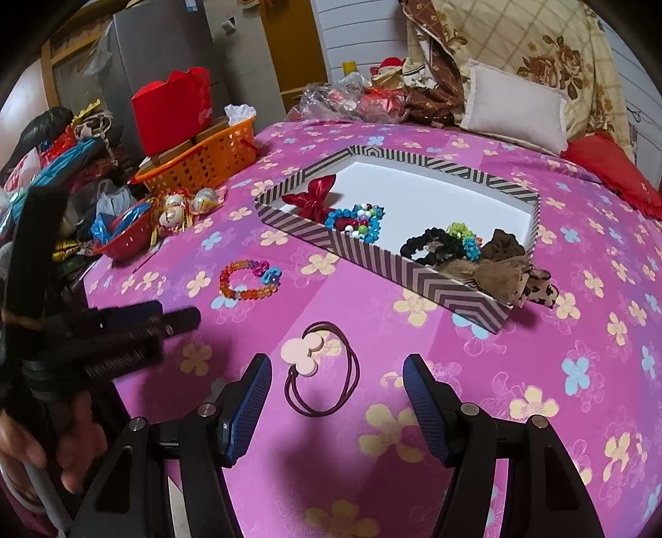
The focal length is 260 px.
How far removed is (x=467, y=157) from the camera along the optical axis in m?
0.388

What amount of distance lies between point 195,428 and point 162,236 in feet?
1.511

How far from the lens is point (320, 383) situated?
183mm

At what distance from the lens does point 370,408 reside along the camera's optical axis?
164mm

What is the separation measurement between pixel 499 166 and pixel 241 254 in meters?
0.470

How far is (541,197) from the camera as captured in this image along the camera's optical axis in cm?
29.8

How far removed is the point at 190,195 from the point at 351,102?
0.731 m

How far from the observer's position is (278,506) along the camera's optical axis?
4.87 inches

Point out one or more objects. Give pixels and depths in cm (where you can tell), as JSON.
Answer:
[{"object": "striped box", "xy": [372, 256], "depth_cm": 22.4}, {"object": "flower hair tie", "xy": [319, 369]}]

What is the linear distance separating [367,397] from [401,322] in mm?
69

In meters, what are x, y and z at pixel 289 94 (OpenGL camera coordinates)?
(-0.248, 1.141, -1.115)

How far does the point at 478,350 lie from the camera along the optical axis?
0.174 m

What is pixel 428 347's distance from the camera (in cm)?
18.6

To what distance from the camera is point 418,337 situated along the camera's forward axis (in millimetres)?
192

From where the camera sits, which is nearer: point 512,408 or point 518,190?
point 512,408

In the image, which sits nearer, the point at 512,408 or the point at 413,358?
the point at 413,358

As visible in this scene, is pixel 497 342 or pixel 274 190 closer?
pixel 497 342

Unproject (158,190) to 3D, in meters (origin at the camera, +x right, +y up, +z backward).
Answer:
(-0.374, 0.221, -0.419)
